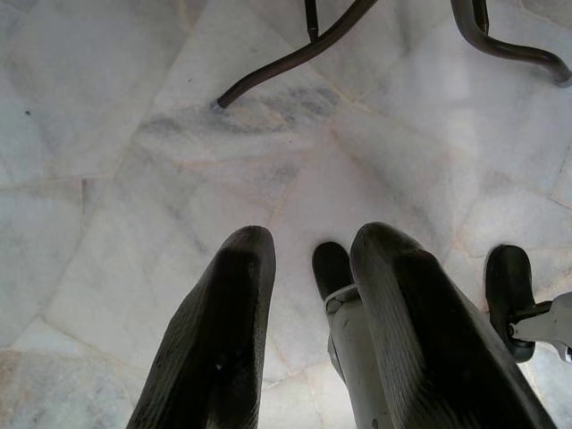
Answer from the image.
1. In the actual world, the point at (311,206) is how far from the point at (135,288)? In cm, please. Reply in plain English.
Straight-line distance, the point at (311,206) to the point at (135,288): 36.2 centimeters.
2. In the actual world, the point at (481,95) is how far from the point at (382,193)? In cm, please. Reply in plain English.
Straight-line distance, the point at (481,95) to the point at (382,193): 25.4 centimeters.
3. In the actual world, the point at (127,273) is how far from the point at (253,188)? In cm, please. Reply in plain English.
Straight-line distance, the point at (127,273) to the point at (253,188): 28.7 centimeters.
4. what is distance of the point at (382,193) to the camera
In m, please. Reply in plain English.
Relative to the camera, the point at (382,193) sits at a depth of 0.662 meters.
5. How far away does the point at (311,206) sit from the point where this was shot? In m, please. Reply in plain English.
The range from the camera to the point at (311,206) is 0.668 meters.
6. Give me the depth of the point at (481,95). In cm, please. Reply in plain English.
From where the picture was taken, the point at (481,95) is about 66.5 centimeters away.
